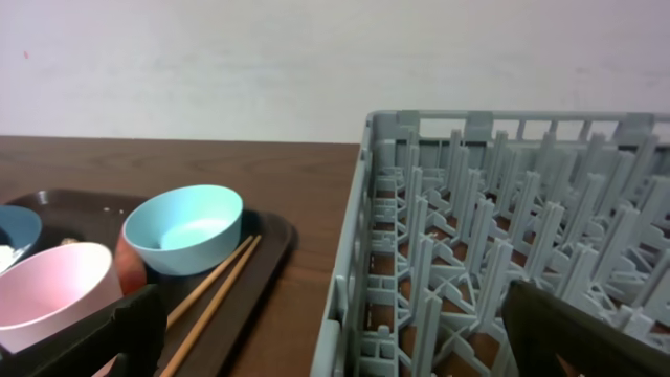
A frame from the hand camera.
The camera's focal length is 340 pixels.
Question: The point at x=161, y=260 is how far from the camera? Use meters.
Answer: 0.316 meters from the camera.

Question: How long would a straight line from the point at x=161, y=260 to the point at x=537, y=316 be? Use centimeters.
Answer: About 31.7 centimeters.

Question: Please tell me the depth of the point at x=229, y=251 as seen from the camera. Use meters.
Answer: About 0.356 meters from the camera.

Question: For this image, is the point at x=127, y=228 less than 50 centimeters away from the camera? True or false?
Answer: true

